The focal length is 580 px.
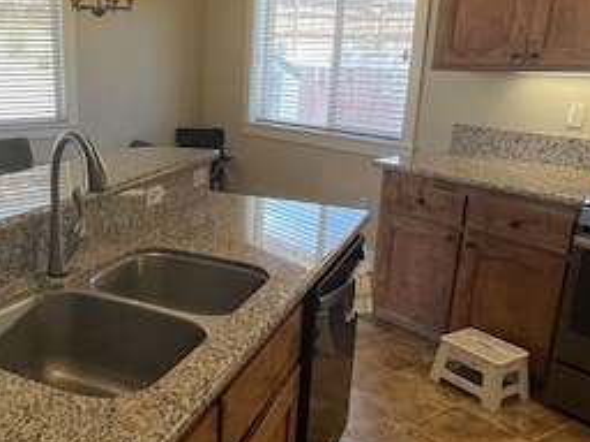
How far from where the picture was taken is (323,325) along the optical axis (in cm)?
178

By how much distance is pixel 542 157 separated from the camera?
3.45m

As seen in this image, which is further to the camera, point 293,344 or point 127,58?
point 127,58

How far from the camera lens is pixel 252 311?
1324mm

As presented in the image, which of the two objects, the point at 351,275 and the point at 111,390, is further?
the point at 351,275

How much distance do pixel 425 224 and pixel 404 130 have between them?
3.36ft

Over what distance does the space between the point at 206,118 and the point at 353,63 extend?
1700mm

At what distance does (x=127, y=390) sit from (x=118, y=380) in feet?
0.11

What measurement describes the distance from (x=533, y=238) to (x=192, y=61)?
352 centimetres

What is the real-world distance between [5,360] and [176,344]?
0.39m

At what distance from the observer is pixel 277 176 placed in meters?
4.95

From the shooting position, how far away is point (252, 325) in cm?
126

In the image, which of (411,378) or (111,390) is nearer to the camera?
(111,390)

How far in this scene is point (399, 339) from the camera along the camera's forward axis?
11.0 ft

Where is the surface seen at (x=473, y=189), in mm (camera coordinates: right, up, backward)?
(747, 143, -2985)

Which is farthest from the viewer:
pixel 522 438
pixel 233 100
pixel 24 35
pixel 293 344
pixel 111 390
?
pixel 233 100

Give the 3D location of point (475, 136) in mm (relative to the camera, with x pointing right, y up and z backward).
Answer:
(938, 477, -3692)

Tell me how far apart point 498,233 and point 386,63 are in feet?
5.43

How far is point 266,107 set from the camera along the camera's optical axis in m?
4.99

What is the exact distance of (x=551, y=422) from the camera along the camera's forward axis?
2771 mm

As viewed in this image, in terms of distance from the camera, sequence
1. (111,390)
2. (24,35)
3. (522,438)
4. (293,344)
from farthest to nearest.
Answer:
(24,35), (522,438), (293,344), (111,390)

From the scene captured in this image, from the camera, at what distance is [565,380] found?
9.07ft

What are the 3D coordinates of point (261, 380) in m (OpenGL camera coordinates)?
(-0.09, -0.37, -1.37)
